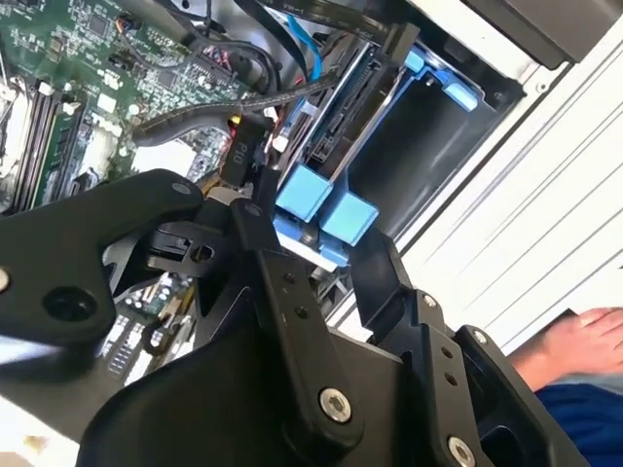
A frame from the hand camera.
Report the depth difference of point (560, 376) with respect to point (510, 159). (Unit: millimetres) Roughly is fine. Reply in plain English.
By about 256 mm.
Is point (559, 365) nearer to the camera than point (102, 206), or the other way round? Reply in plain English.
Point (102, 206) is closer to the camera.
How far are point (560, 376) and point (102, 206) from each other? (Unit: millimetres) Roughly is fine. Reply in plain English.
The distance is about 719 mm.
